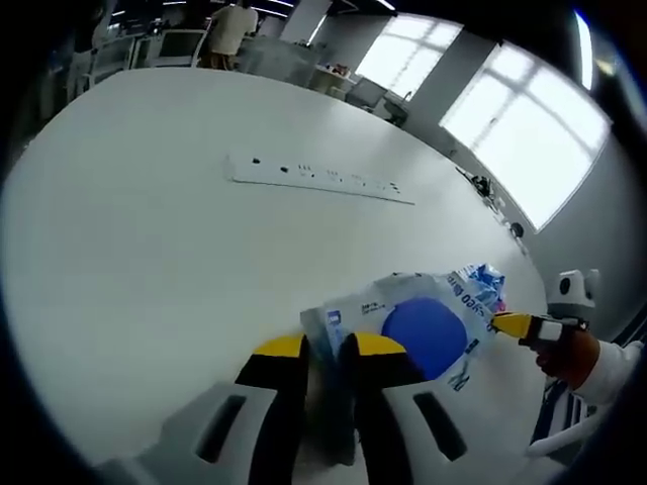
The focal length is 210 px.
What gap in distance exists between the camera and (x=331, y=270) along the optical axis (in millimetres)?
173

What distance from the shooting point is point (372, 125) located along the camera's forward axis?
627 millimetres

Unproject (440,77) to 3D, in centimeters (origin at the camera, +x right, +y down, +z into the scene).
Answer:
(146.9, -218.2, 193.4)

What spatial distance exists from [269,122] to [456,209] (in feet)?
1.560

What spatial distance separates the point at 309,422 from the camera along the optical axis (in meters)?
0.090

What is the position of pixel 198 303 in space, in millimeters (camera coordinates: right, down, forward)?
(-80, 38, 107)

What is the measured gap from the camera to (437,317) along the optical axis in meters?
0.167

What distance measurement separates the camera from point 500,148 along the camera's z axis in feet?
5.182

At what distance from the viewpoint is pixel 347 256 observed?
0.192m

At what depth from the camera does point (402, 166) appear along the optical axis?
46.6 cm

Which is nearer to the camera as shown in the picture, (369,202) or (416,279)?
(416,279)

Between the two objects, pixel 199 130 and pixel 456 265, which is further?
pixel 456 265

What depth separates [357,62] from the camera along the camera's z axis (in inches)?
123.20

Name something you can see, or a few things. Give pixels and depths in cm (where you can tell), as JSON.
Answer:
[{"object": "pale tissue pack", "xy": [409, 323], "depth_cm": 15.1}, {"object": "long white power strip", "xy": [318, 181], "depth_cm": 24.7}, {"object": "white worktop", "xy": [130, 231]}]

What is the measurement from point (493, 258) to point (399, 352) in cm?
52.7

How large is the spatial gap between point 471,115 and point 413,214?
256.2 centimetres

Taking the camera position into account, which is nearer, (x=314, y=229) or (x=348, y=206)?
(x=314, y=229)

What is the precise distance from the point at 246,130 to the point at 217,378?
0.948 ft
